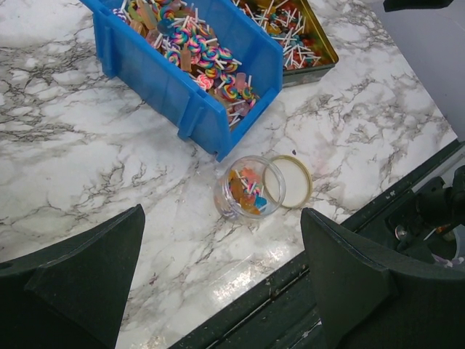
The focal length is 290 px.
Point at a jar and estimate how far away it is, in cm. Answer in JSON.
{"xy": [260, 177], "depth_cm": 43.6}
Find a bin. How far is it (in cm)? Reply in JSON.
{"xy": [126, 56], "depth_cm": 34.5}
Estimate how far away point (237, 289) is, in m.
0.38
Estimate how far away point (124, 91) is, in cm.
40.3
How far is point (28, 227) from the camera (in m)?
0.31
